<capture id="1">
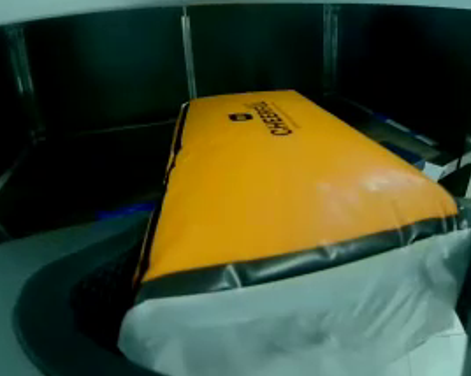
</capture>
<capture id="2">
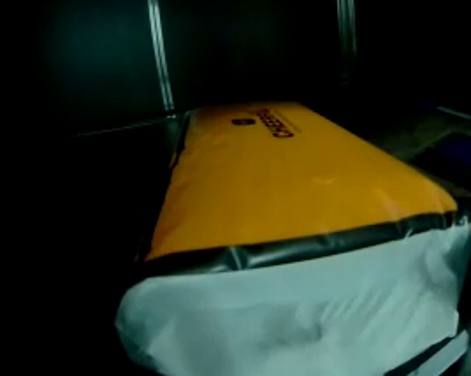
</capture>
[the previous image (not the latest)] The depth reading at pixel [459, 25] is 23.5 centimeters.
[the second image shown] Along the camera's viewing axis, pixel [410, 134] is 25.2 centimeters out.
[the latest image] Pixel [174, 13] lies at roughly 36.9 centimeters from the camera.
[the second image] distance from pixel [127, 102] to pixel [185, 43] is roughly 13.8 centimeters
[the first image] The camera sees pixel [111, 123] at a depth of 57.9 centimeters.
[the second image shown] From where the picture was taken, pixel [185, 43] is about 39.6 centimeters away.
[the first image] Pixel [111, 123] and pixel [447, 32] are 67.2 centimeters apart.
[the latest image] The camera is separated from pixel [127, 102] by 43.0 centimeters.
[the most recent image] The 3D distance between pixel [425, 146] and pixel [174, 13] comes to 41.0 centimeters.
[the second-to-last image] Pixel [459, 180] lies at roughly 34.5 centimeters from the camera.
